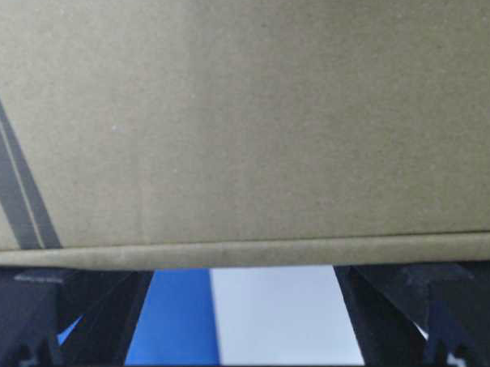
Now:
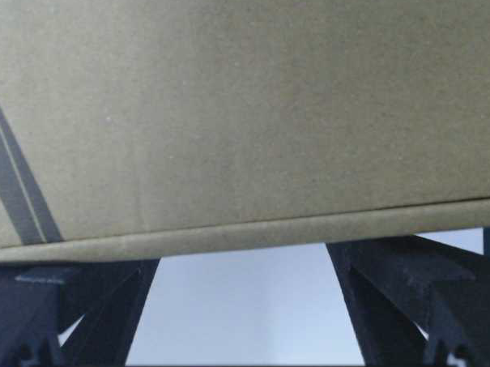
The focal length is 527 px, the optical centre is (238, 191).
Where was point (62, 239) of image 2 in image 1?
moved
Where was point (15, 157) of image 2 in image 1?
moved
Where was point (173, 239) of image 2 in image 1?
moved
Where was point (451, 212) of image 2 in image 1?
moved
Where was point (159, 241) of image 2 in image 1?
moved
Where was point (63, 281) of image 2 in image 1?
on the gripper
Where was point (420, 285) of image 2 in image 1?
on the gripper
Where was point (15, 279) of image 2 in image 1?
on the gripper
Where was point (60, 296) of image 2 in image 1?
on the gripper
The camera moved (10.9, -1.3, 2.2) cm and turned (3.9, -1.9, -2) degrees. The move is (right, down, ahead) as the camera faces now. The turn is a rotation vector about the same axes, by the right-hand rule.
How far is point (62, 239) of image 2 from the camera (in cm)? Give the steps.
Same point in image 1: it moved, so can't triangulate
Estimated depth ≈ 9.6 cm
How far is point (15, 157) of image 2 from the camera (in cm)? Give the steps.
Same point in image 1: it moved, so can't triangulate
Estimated depth ≈ 9.1 cm
